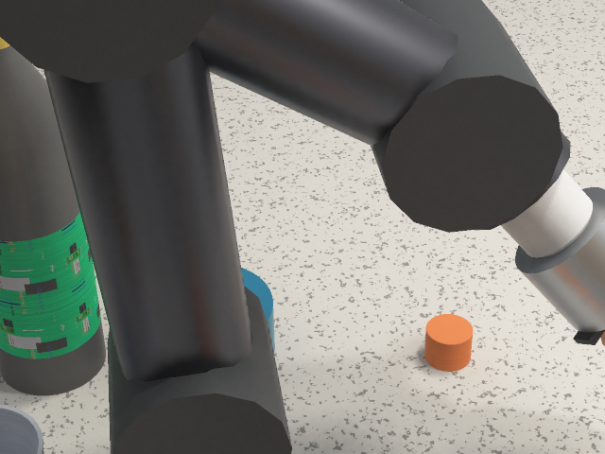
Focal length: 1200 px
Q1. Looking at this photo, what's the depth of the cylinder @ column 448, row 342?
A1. 0.965 m

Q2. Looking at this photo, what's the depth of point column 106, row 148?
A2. 0.614 m

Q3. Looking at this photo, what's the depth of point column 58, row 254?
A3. 0.896 m

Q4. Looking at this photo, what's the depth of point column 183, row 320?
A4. 0.684 m

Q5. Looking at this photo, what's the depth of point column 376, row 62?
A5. 0.658 m

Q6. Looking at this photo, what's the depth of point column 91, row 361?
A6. 0.973 m

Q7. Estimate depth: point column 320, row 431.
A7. 0.929 m

